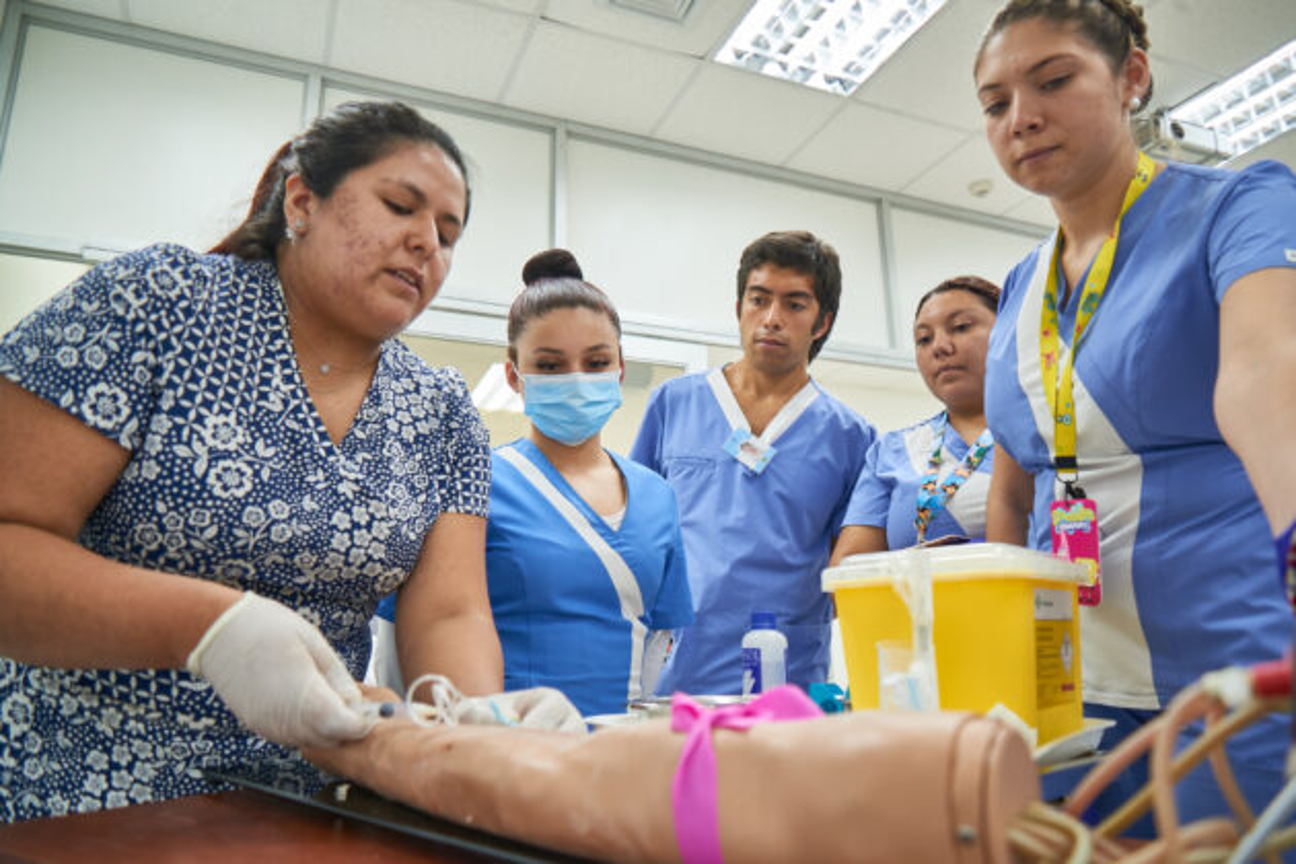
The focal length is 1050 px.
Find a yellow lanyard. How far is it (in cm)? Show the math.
Location: (1085, 313)
Edge pixels: (1068, 494), (1142, 153)
Size in the image = √((1142 − 1068)² + (494 − 153)²) = 349 px
True size ≈ 39.2 cm
Depth = focal length × true size ÷ size in the image = 1050 × 39.2 ÷ 349 = 117.9 cm
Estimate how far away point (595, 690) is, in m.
1.491
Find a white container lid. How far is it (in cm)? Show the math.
Location: (955, 564)
Edge pixels: (823, 572), (1083, 564)
Size in the image = √((1083 − 823)² + (572 − 564)²) = 260 px
True size ≈ 23.7 cm
Depth = focal length × true size ÷ size in the image = 1050 × 23.7 ÷ 260 = 95.7 cm
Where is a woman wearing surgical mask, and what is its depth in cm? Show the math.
Location: (577, 509)
Edge pixels: (552, 249), (597, 710)
Size in the image = √((597 − 552)² + (710 − 249)²) = 463 px
True size ≈ 71.2 cm
Depth = focal length × true size ÷ size in the image = 1050 × 71.2 ÷ 463 = 161.5 cm
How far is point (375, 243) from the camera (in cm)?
120.9
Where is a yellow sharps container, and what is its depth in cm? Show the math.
Location: (972, 628)
Edge pixels: (823, 585), (1078, 659)
Size in the image = √((1078 − 823)² + (659 − 585)²) = 266 px
True size ≈ 24.2 cm
Depth = focal length × true size ÷ size in the image = 1050 × 24.2 ÷ 266 = 95.5 cm
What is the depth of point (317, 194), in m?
1.241
